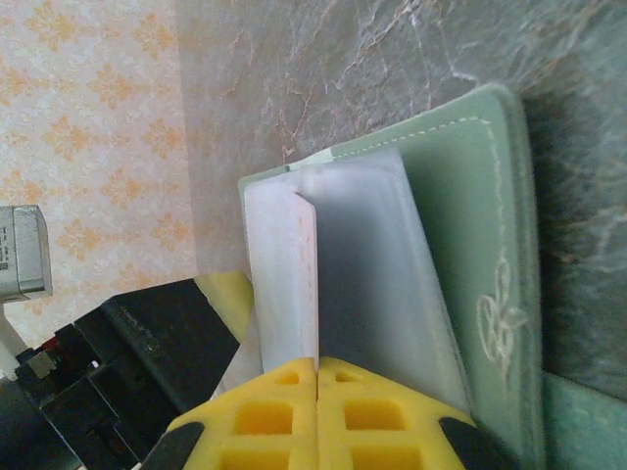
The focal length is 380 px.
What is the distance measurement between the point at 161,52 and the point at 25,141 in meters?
0.22

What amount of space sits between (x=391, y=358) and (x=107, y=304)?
4.48 inches

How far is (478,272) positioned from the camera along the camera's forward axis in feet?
0.21

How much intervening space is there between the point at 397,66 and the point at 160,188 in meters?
0.56

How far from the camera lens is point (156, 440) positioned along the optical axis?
0.482 feet

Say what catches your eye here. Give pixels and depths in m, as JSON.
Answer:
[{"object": "pale card", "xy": [280, 273], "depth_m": 0.155}, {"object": "frosted sleeve", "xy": [371, 273], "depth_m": 0.092}, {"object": "green wallet", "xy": [485, 225], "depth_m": 0.062}]

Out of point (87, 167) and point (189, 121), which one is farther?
point (87, 167)

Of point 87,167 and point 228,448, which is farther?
point 87,167

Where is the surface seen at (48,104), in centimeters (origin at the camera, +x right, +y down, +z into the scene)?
(-36.1, -17.1, 50.9)

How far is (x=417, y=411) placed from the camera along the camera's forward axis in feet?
0.22

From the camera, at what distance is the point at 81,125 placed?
0.53 m

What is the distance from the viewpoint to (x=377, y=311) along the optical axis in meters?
0.09

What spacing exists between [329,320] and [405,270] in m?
0.04

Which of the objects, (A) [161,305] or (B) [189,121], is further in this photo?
(B) [189,121]

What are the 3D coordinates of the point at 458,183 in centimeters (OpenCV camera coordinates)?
(2.4, -0.8, 6.7)

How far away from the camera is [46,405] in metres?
0.15

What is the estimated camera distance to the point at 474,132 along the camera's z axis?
62 mm

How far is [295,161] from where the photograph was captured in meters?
0.14
